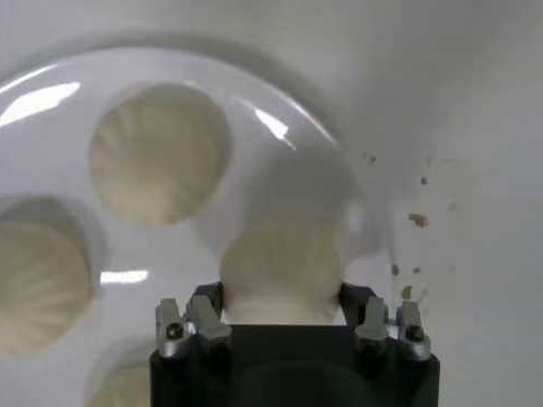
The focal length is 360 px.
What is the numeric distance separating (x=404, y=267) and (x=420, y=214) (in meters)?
0.045

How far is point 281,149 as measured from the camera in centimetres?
27.3

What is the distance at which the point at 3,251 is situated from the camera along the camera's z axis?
0.247 meters

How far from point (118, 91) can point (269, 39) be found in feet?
0.385

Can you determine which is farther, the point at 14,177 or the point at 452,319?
the point at 452,319

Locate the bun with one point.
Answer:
(282, 271)

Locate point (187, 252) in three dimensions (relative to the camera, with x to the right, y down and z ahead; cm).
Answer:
(-6.3, 3.6, 26.8)

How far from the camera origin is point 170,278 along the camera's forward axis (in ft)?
0.879

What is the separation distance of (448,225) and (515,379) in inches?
5.79

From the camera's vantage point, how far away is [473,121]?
0.301m

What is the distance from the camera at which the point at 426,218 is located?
29.9 cm

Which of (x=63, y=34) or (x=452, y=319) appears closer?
(x=63, y=34)

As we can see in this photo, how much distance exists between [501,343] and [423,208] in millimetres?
137

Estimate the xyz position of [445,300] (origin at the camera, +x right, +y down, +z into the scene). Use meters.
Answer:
(0.145, 0.081, 0.304)

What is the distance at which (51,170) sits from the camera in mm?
261

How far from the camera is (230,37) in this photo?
0.276 metres

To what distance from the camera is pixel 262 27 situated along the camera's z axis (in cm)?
27.9

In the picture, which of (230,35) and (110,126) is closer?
(110,126)
